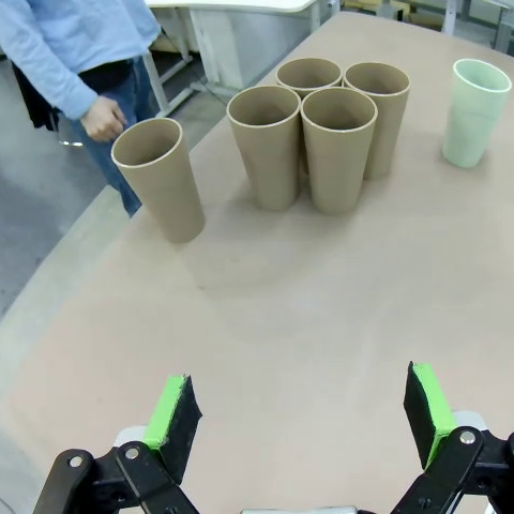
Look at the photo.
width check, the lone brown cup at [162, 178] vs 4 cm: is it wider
yes
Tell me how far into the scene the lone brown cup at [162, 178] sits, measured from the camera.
0.426 m
